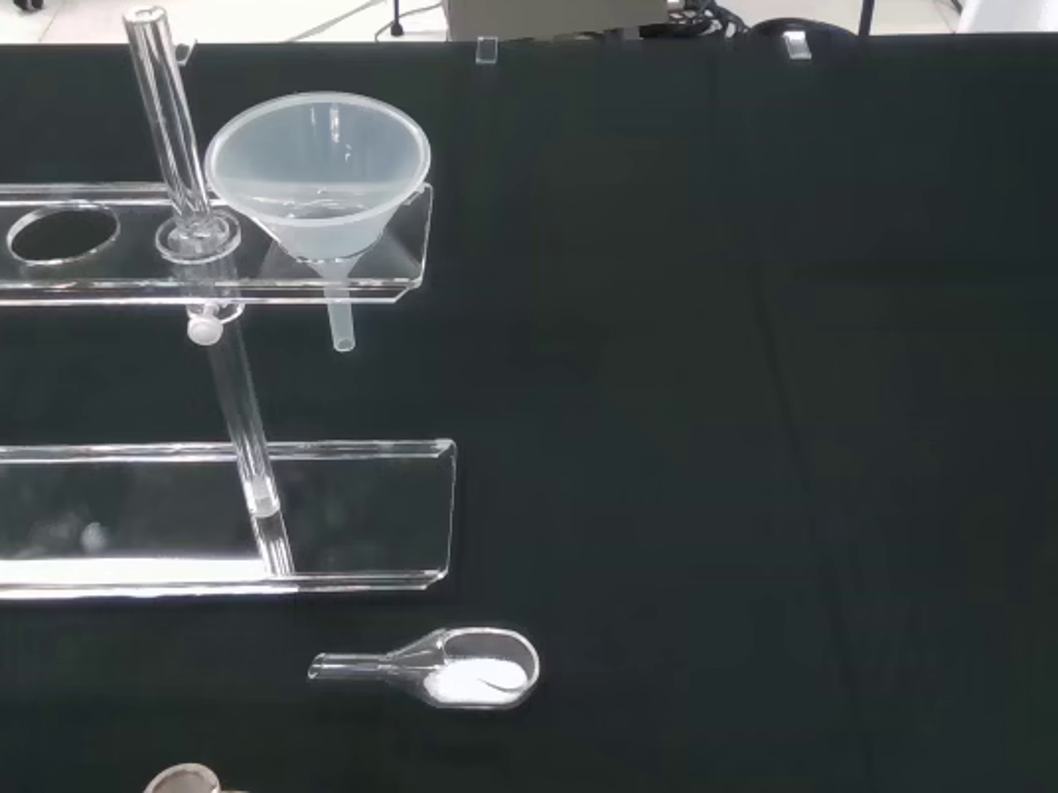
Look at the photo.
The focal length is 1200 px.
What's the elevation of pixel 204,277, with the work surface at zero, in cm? 18.2cm
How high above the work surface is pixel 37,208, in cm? 19.5cm
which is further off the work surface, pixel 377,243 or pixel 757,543 Pixel 377,243
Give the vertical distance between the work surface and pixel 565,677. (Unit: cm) 0.0cm
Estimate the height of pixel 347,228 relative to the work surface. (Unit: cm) 21.5cm
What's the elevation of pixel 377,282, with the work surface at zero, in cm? 18.4cm
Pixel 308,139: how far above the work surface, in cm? 21.1cm
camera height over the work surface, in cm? 49.7cm
